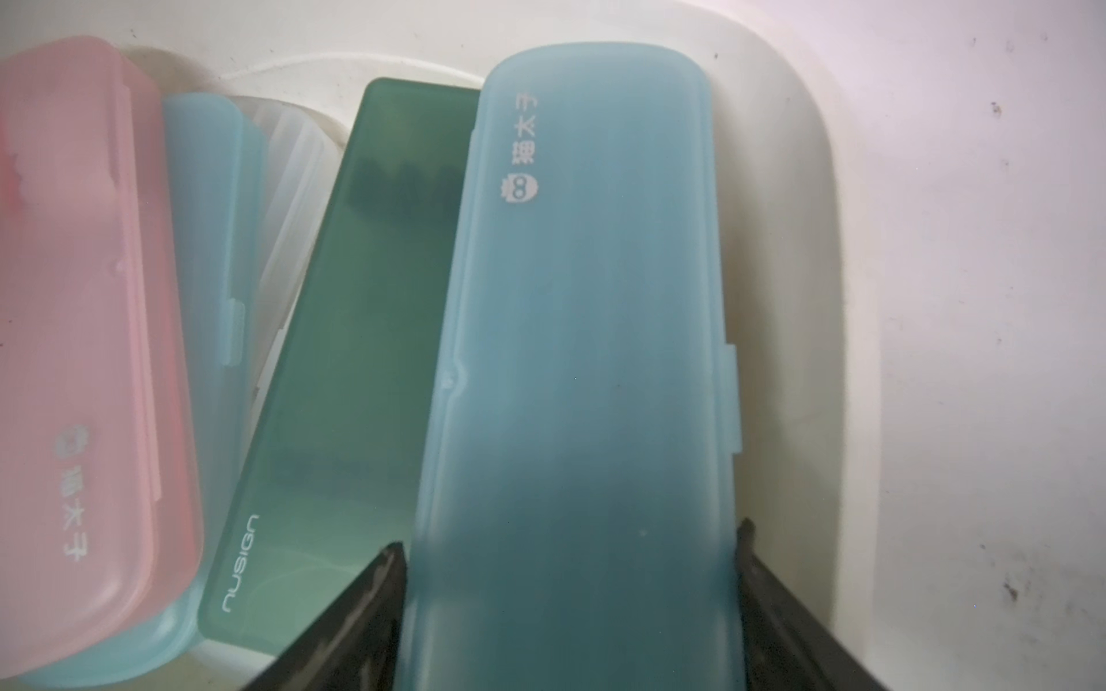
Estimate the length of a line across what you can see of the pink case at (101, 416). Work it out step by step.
True span ≈ 20.2 cm
Edge pixels: (101, 41), (101, 640)
Apparent span = 640 - 41 = 599 px
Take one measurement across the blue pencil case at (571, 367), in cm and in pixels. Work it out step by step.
True span ≈ 7.7 cm
Edge pixels: (437, 367), (736, 367)
Apparent span = 736 - 437 = 299 px
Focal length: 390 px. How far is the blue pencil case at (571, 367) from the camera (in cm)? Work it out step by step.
Depth = focal length · true span / apparent span = 390 · 7.7 / 299 = 10.0 cm
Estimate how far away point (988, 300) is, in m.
0.177
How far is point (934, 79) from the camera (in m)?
0.204
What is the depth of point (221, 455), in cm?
13.8
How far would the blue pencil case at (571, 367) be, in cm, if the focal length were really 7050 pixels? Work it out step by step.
Depth = focal length · true span / apparent span = 7050 · 7.7 / 299 = 181.6 cm
